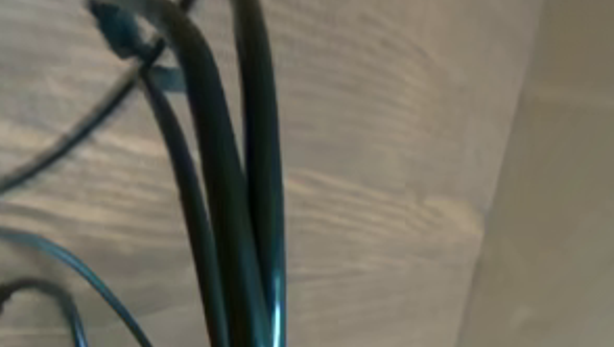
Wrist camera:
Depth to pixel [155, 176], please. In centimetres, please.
33.1 centimetres.

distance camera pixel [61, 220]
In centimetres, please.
28.7 centimetres.

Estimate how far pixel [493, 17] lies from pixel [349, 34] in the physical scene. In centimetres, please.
31.4 centimetres.

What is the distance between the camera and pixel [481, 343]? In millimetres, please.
882 millimetres.

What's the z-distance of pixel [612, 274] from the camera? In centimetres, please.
81.6 centimetres.

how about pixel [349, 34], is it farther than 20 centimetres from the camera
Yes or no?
Yes.

